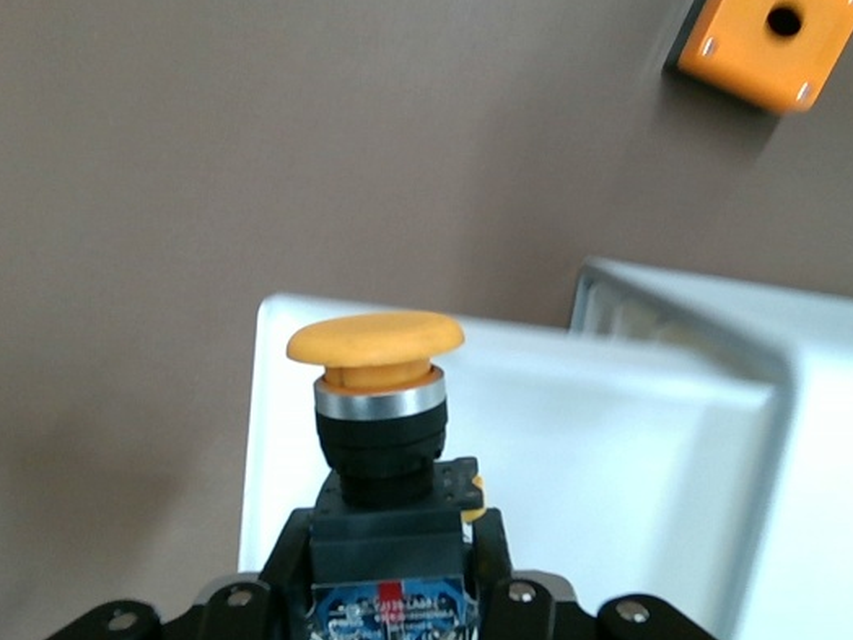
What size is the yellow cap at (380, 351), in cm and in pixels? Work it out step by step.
True span ≈ 3.7 cm
Endpoints: (292, 358), (458, 345)
Apparent span = √((458 − 292)² + (358 − 345)²) = 167 px
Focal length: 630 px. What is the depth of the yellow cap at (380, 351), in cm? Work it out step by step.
Distance from the camera = focal length × true span ÷ apparent span = 630 × 3.7 ÷ 167 = 14.0 cm
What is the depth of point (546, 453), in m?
0.239
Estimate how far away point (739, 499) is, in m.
0.212
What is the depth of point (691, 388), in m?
0.201
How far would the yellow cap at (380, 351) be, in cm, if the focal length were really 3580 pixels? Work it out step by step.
Distance from the camera = focal length × true span ÷ apparent span = 3580 × 3.7 ÷ 167 = 79.3 cm
